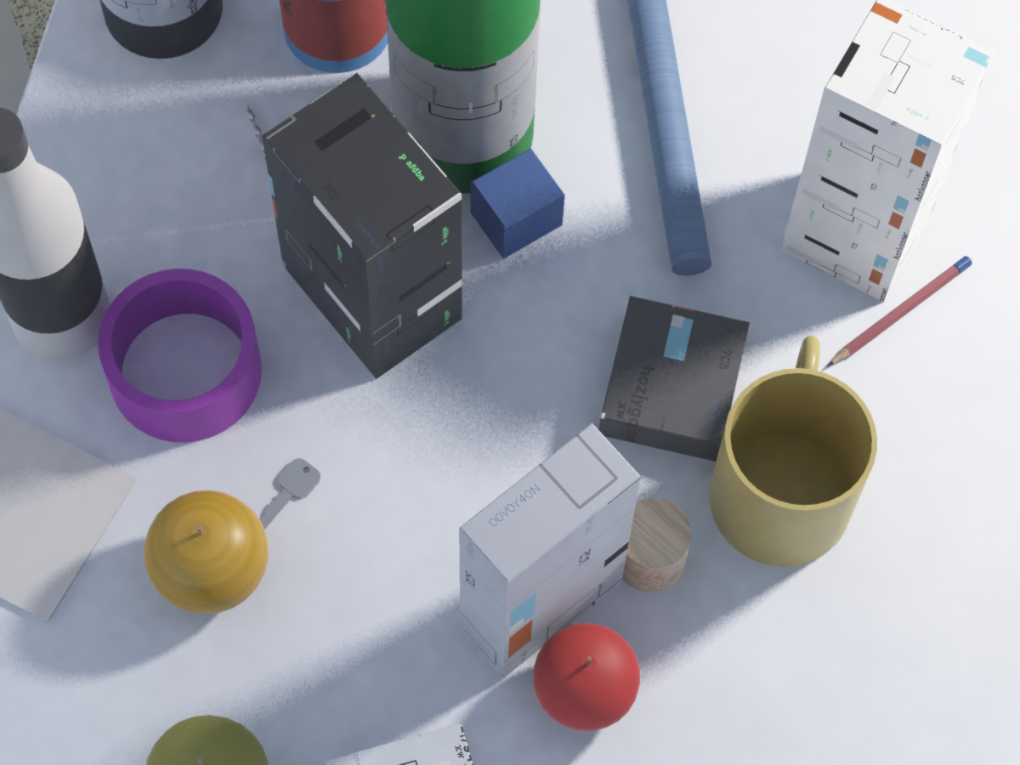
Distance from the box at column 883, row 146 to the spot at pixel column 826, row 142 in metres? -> 0.04
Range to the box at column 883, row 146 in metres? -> 1.36
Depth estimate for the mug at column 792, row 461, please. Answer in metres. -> 1.47
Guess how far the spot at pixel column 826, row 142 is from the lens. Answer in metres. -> 1.39
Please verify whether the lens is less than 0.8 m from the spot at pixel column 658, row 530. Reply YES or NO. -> NO
